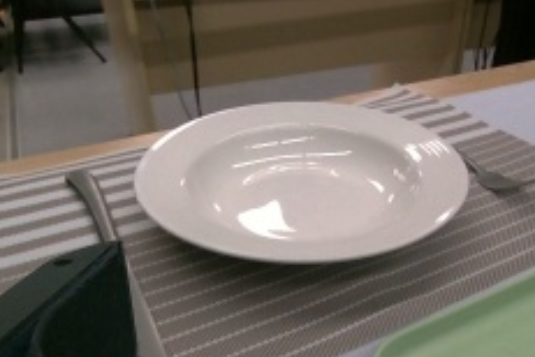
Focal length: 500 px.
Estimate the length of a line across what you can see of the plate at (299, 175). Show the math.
Physical span ≈ 20.2 cm
Edge pixels: (135, 183), (468, 183)
Apparent span = 468 - 135 = 333 px
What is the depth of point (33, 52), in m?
3.05
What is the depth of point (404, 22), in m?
1.80
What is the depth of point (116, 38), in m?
1.55
